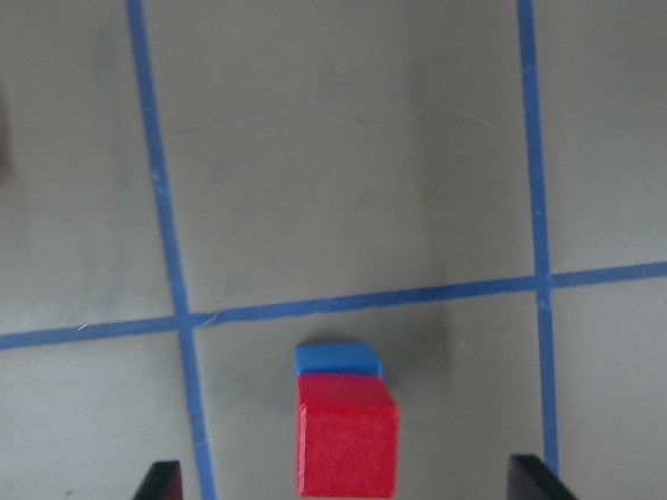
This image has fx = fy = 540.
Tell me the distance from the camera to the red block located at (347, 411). 10.2 inches.
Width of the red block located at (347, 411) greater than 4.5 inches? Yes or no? No.
